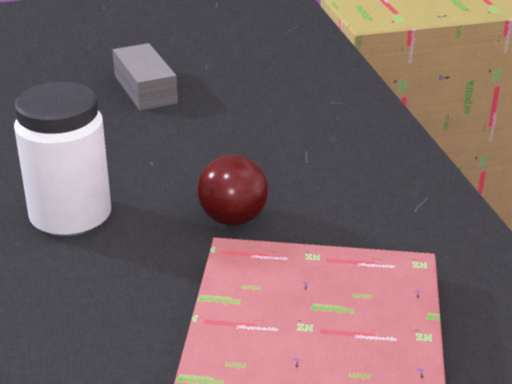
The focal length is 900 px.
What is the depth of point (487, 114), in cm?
179.9
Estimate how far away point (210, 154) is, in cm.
83.1
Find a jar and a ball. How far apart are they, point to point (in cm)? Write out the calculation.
Jar: at (62, 158), depth ≈ 67.6 cm
Ball: at (233, 190), depth ≈ 69.8 cm
Gap in the image plane ≈ 12.9 cm
Depth gap = 69.8 − 67.6 = 2.2 cm
Distance = √(gap in the image plane² + depth gap²) = √(12.9² + 2.2²) = 13.1 cm
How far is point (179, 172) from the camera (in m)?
0.80
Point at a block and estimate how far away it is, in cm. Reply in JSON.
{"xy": [145, 76], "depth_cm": 89.7}
